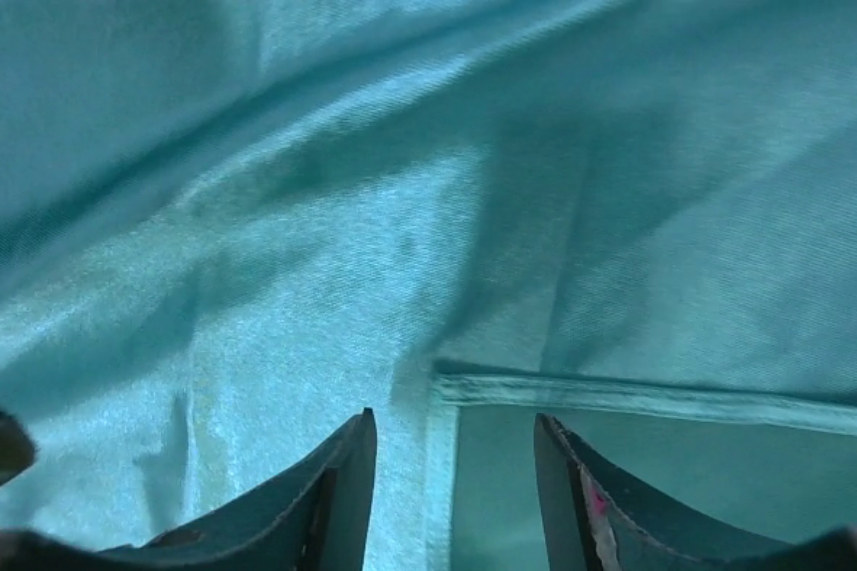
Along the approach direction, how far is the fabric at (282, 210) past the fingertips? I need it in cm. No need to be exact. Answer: 4
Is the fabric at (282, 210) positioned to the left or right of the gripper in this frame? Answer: left
